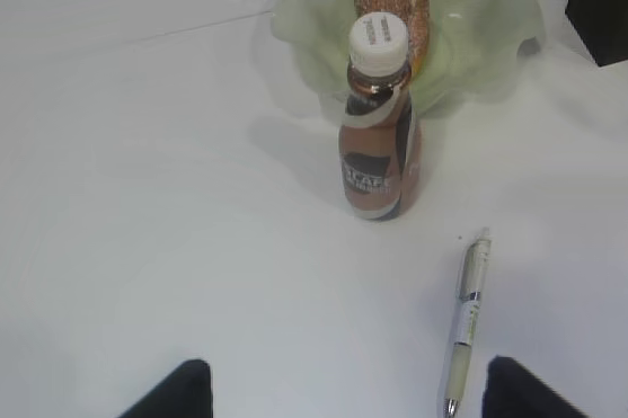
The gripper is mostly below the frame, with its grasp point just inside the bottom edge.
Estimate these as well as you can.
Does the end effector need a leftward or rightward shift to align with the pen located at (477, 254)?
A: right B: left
A
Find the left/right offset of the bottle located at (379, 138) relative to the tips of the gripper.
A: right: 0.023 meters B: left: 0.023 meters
A
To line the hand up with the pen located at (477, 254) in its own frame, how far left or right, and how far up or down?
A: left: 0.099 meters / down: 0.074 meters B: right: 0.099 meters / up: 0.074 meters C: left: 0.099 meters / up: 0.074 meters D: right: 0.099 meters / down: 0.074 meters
D
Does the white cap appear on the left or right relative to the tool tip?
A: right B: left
A
